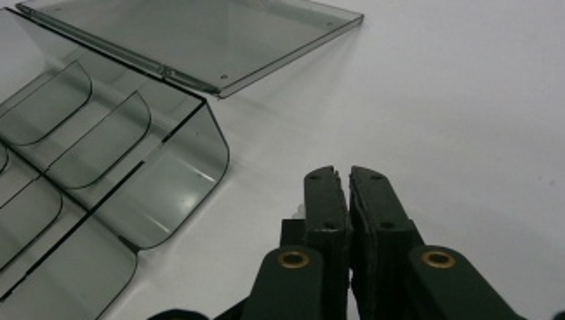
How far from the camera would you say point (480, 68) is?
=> Close to 193 mm.
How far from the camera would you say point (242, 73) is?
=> Close to 230 mm.
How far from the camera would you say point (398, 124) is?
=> Close to 183 mm.
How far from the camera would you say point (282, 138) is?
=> Close to 193 mm.
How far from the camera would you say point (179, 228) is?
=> Close to 174 mm.
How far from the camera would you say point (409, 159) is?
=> Close to 169 mm.
